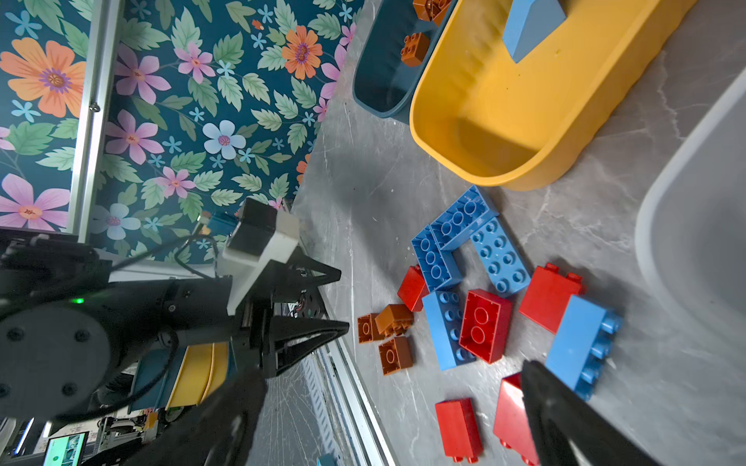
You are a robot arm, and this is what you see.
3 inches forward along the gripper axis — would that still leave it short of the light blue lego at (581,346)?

No.

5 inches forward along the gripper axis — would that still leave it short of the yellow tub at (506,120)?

Yes.

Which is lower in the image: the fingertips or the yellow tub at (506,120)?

The fingertips.

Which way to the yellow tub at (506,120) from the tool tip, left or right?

Right.

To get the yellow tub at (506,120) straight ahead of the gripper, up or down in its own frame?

Up.

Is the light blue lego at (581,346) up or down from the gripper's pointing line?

Down.

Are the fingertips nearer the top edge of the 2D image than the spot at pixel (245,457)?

Yes.

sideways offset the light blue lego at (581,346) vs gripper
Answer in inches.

Right: 4.8 inches.

